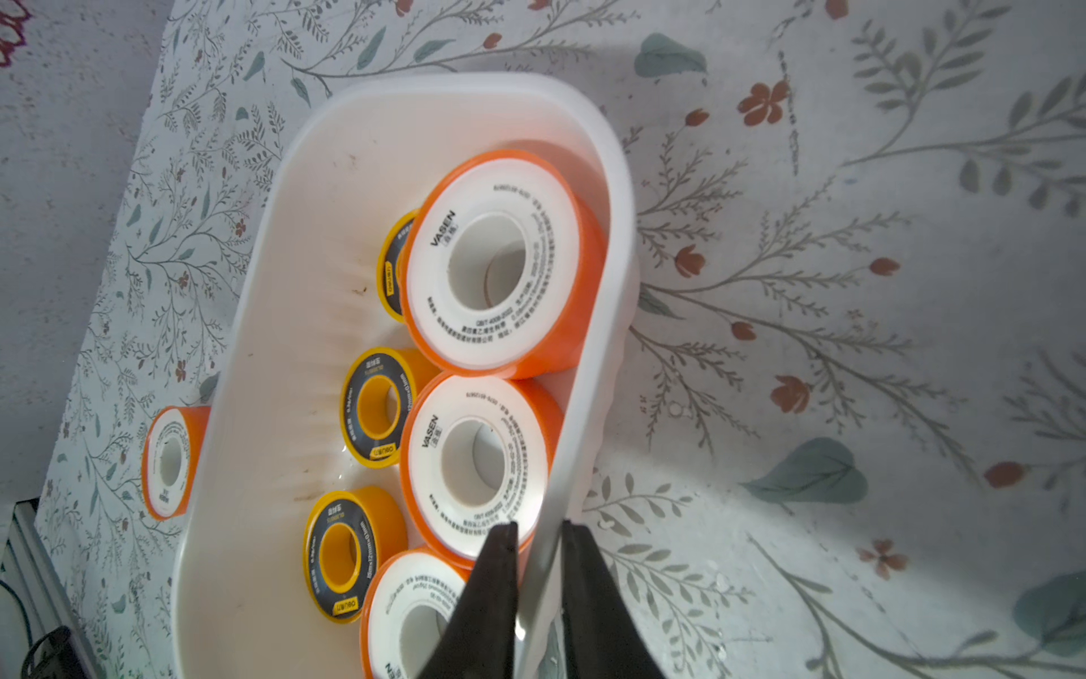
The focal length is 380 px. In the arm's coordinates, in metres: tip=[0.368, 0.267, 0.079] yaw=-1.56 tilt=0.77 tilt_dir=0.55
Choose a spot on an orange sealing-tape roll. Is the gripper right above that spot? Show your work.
Orange sealing-tape roll: at (507, 246)
Where the gripper would land: (540, 548)
Error right in the image ≈ -0.024 m
Error up in the image ≈ 0.085 m
Image right, in the arm's axes = (cos(yaw), sin(yaw)) = (cos(-1.56), sin(-1.56)) = (0.011, -1.000)
Image up, in the arm's axes = (-sin(yaw), cos(yaw)) = (1.000, 0.011)
Move = error right × image right + error up × image up = -0.024 × (0.011, -1.000) + 0.085 × (1.000, 0.011) = (0.085, 0.025) m
Goal = tip + move = (0.368, 0.267) + (0.085, 0.025) = (0.453, 0.292) m
Length of the move = √(0.085² + 0.025²) = 0.089 m
Lined up (within 0.02 m)? 0.089 ≥ 0.02, so no
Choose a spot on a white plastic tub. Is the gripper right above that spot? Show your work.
White plastic tub: at (393, 133)
Where the gripper would land: (540, 548)
Error right in the image ≈ -0.074 m
Error up in the image ≈ 0.137 m
Image right, in the arm's axes = (cos(yaw), sin(yaw)) = (cos(-1.56), sin(-1.56)) = (0.011, -1.000)
Image up, in the arm's axes = (-sin(yaw), cos(yaw)) = (1.000, 0.011)
Move = error right × image right + error up × image up = -0.074 × (0.011, -1.000) + 0.137 × (1.000, 0.011) = (0.136, 0.076) m
Goal = tip + move = (0.368, 0.267) + (0.136, 0.076) = (0.504, 0.343) m
Length of the move = √(0.136² + 0.076²) = 0.156 m
Lined up (within 0.02 m)? 0.156 ≥ 0.02, so no
